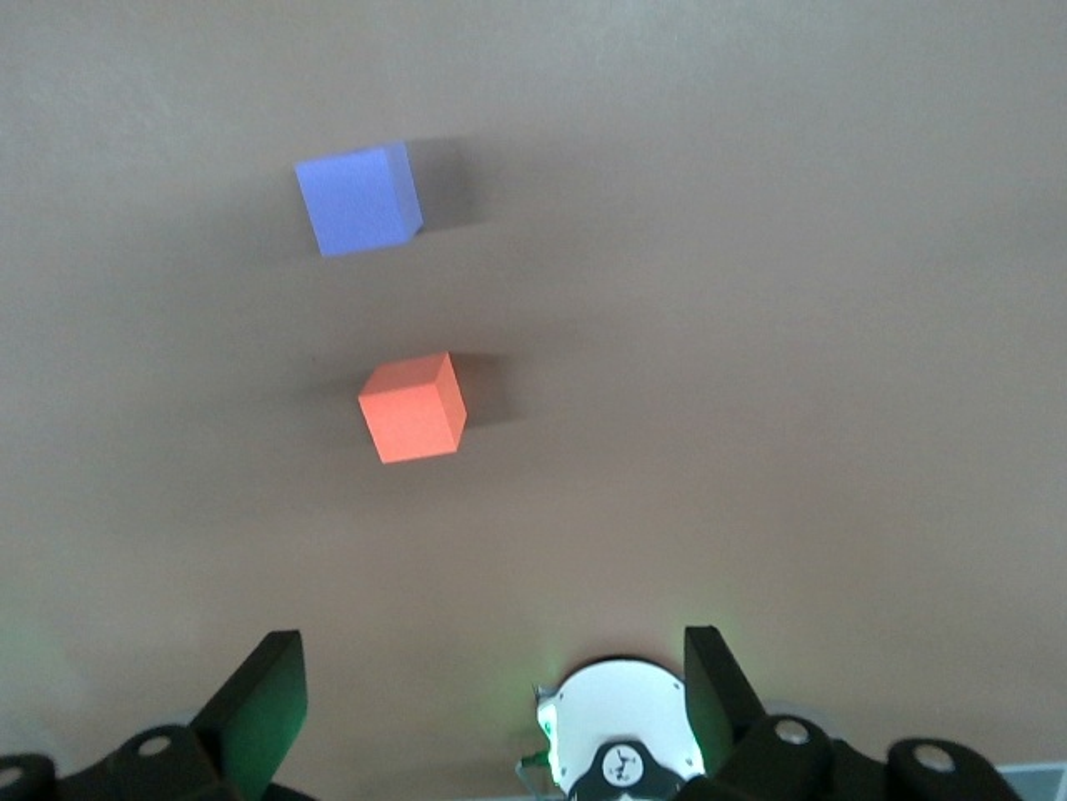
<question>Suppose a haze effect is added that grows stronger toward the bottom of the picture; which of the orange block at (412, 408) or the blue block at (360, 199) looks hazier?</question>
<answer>The orange block.</answer>
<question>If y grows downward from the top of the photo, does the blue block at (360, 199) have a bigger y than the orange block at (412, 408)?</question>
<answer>No.</answer>
